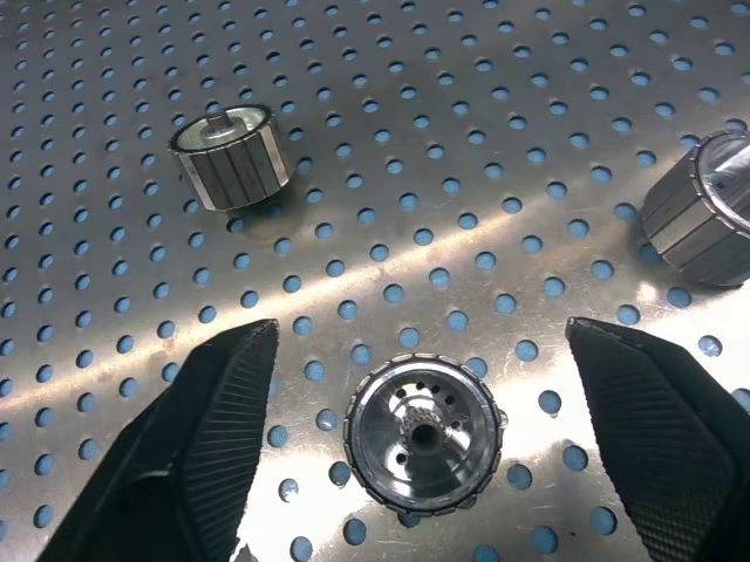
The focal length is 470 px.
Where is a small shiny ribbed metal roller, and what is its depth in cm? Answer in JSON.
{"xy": [232, 158], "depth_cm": 18.4}
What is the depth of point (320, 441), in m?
0.161
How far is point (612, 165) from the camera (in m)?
0.189
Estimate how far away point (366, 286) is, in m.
0.184
